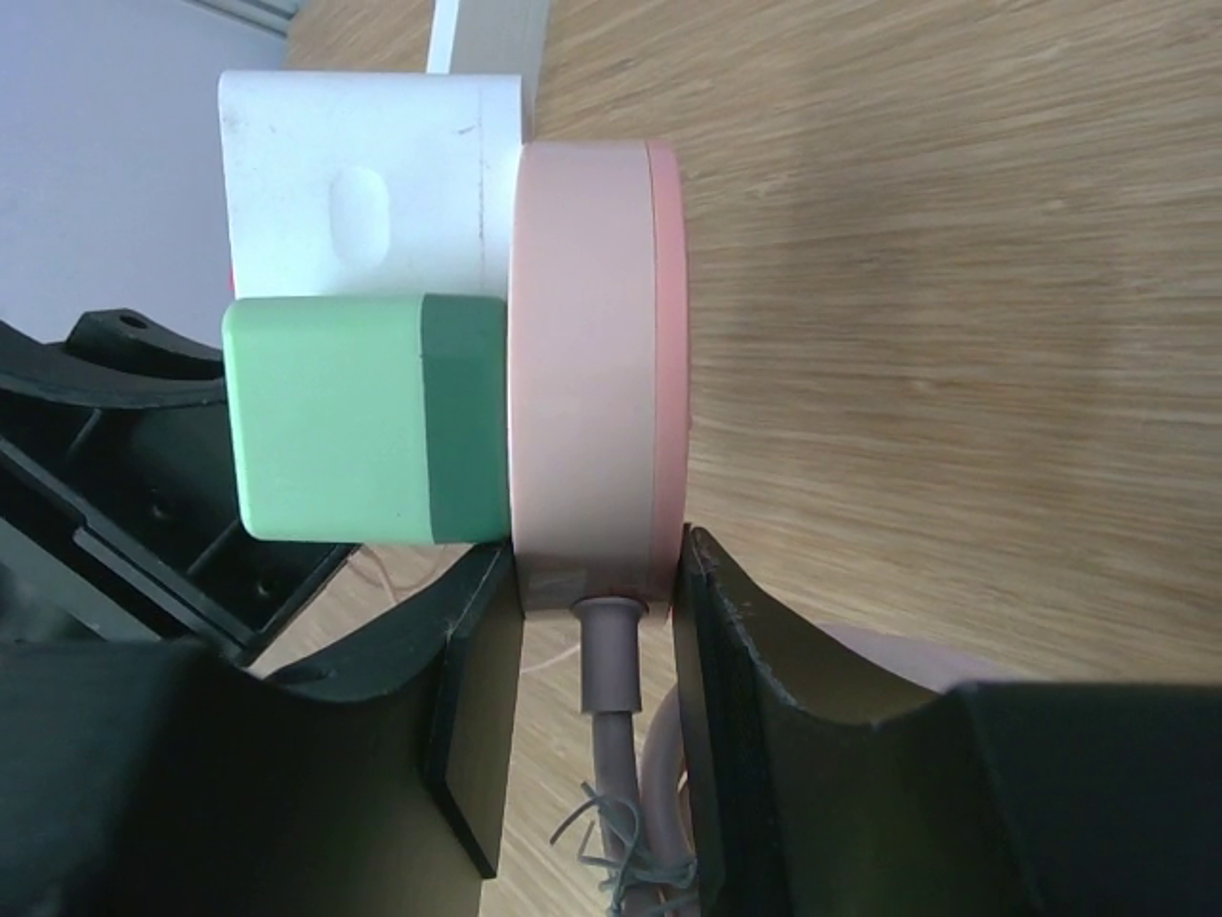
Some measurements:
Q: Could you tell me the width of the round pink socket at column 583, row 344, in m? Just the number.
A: 0.028
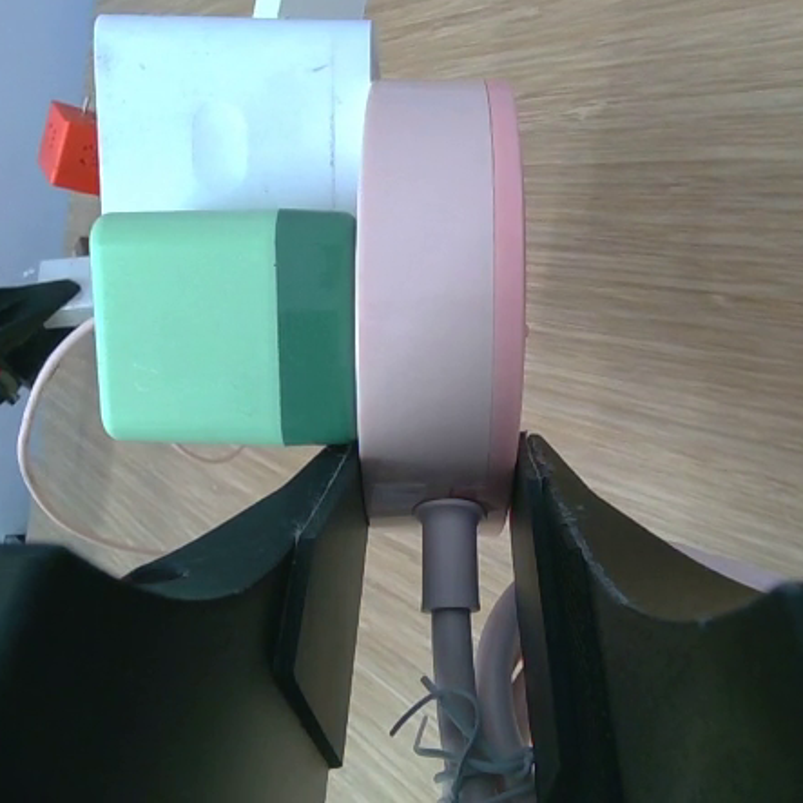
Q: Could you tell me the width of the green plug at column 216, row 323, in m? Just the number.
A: 0.043
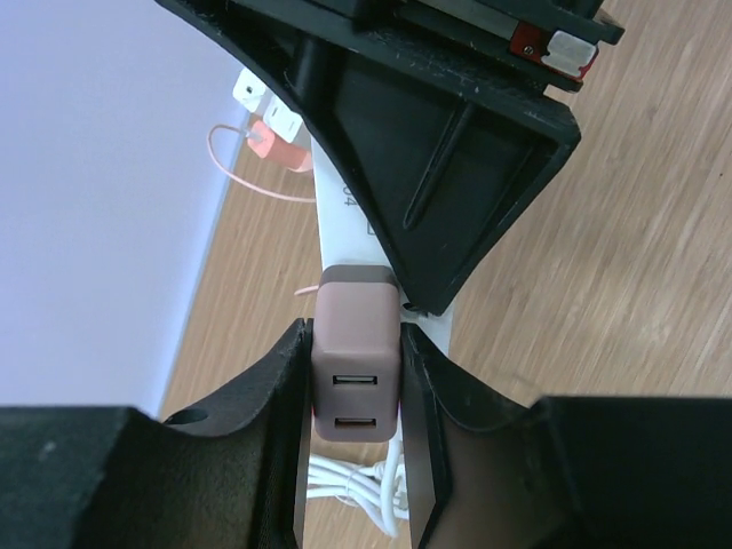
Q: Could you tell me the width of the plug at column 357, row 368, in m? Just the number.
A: 0.024
